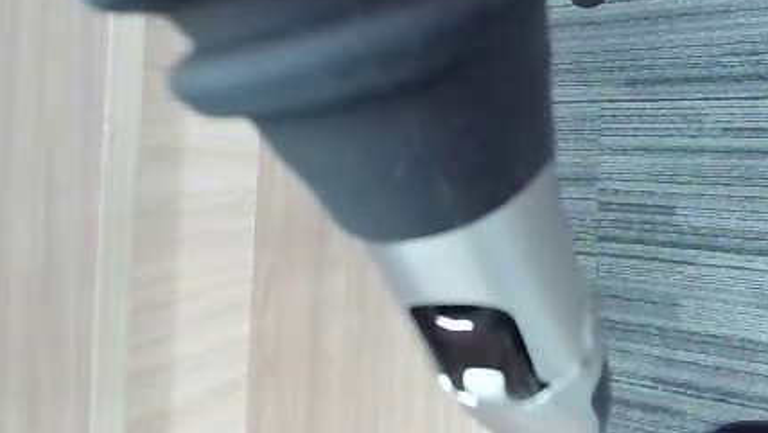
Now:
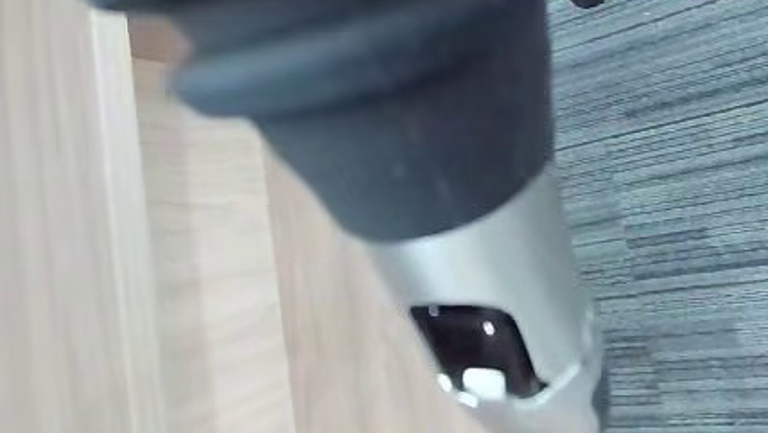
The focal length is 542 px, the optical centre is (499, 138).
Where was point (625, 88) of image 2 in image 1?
[629, 56]
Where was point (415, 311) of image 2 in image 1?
on the gripper
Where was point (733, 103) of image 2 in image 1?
[731, 93]
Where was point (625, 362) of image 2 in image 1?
hidden
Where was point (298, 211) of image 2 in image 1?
hidden
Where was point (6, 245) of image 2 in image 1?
[8, 63]
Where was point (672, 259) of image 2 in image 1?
[636, 228]
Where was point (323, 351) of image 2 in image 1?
[290, 244]
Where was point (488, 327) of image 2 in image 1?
moved
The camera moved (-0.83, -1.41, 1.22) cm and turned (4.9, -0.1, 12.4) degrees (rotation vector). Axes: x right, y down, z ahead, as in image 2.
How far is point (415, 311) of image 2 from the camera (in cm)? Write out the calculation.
In image 1: it moves with the camera, so can't triangulate
Estimated depth: about 7.3 cm
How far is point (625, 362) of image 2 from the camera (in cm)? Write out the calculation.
In image 1: hidden, so can't triangulate
Estimated depth: about 60.7 cm
